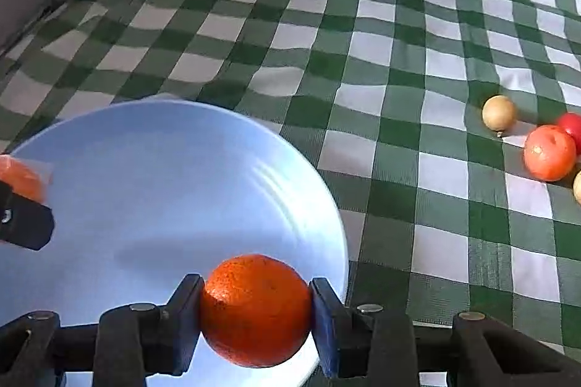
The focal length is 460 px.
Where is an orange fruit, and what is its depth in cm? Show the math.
Position in the image: (253, 301)
Endpoints: (255, 254), (255, 367)
Span in the image = 367 - 254 = 113 px
Actual span ≈ 3.2 cm
Depth = focal length · actual span / span in the image = 460 · 3.2 / 113 = 13.0 cm
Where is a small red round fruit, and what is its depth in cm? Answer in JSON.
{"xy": [569, 123], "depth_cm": 26.7}
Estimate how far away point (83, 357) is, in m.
0.085
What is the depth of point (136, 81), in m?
0.315
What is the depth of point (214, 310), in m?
0.121
